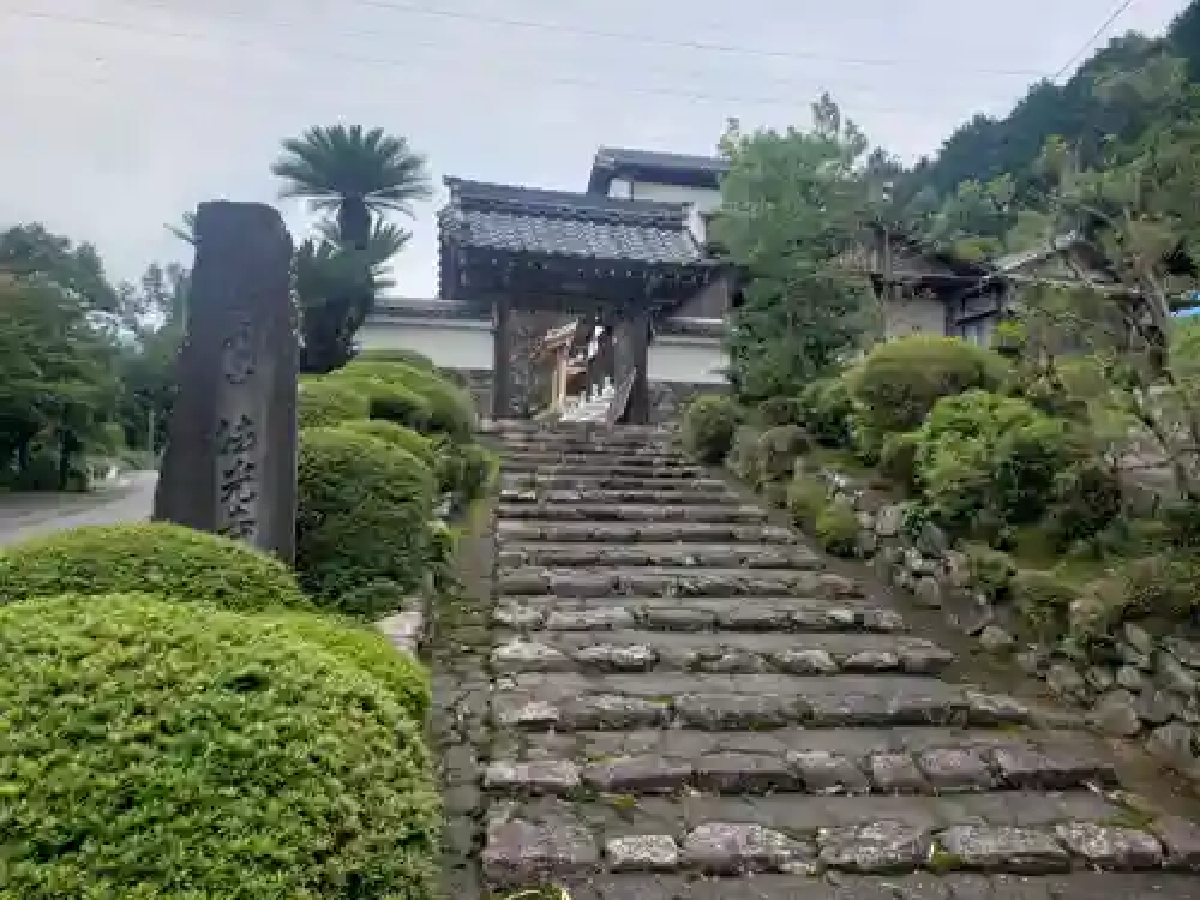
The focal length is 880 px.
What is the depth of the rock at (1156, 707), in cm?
424.6
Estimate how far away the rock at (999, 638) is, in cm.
552.0
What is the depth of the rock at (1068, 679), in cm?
486.5
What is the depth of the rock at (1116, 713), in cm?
446.5
